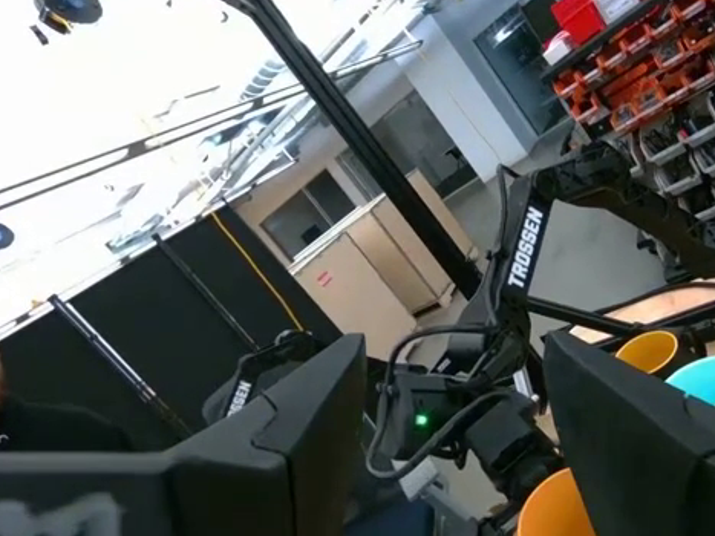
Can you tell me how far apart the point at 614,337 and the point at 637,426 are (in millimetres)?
896

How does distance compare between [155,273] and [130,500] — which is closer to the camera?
[130,500]

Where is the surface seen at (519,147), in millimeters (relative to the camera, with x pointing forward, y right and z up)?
(5223, 1761, 1301)

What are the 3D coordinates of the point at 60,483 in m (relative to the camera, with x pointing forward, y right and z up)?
(0.038, -0.021, -0.015)

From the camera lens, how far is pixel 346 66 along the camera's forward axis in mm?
5204

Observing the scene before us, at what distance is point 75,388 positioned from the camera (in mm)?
2125

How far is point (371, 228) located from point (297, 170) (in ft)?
4.377

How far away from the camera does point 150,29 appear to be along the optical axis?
331.4 cm

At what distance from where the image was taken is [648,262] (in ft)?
8.664

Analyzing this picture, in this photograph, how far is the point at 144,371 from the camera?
2292mm

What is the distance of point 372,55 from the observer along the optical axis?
528.5cm

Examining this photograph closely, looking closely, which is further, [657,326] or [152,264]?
[152,264]

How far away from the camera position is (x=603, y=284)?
9.173 feet

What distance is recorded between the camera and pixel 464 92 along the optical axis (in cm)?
525.9

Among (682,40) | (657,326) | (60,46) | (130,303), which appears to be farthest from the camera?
(60,46)

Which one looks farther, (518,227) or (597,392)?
(518,227)

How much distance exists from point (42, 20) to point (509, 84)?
4145 millimetres

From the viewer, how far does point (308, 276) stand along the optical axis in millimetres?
3507

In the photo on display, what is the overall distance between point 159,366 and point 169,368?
40 millimetres

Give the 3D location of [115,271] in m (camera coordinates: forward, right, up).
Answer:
(2.390, -1.101, -0.017)

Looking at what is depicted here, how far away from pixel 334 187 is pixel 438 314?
1.718m

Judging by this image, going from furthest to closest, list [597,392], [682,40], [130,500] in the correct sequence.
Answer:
[682,40], [597,392], [130,500]

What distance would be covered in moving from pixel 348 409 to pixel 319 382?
0.033 feet
